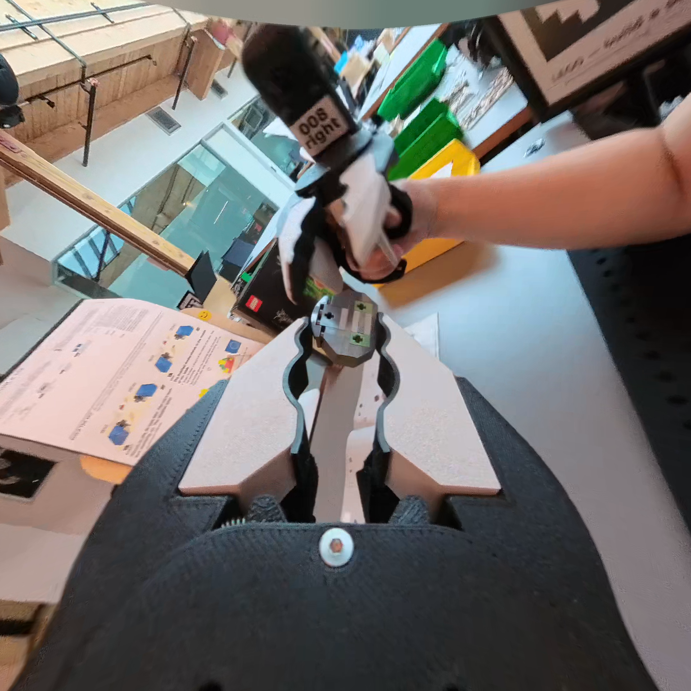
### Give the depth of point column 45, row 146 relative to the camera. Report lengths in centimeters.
369.4 centimetres

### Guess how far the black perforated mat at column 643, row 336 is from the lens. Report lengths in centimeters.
26.2 centimetres

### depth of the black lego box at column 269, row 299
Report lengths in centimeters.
57.5 centimetres

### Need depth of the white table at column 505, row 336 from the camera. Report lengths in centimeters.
39.1 centimetres

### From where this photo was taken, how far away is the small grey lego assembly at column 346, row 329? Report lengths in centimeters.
14.3 centimetres

